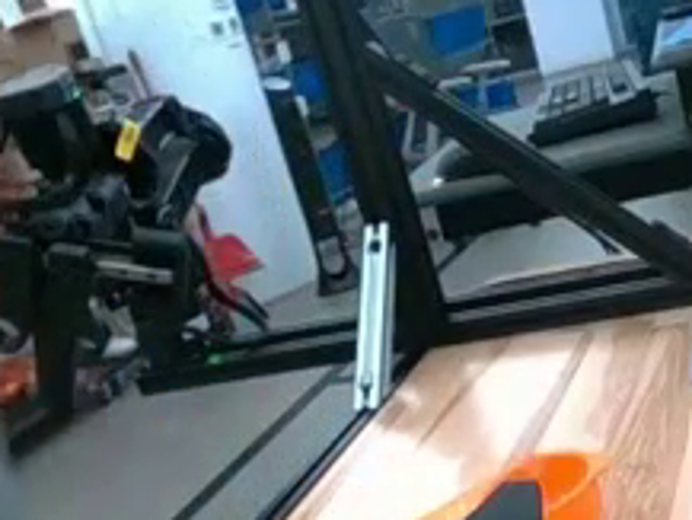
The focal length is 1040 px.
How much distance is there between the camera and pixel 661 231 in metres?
0.779

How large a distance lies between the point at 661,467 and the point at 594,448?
0.190 ft

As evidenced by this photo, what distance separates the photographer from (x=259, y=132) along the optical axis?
4.709 metres

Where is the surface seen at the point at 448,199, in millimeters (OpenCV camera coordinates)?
(120, -67, 1185)

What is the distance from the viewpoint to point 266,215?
15.432 ft

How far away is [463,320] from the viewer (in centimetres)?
84.8

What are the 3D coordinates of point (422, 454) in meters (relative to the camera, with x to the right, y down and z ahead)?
(0.050, 0.122, 0.647)

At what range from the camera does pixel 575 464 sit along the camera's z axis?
0.467m

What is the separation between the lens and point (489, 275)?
988 mm

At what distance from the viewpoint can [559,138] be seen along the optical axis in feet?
4.078

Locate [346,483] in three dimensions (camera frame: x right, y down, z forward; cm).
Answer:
(0.2, 13.8, 64.0)

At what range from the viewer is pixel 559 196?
2.674 ft

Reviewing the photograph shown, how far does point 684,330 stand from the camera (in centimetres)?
70.8
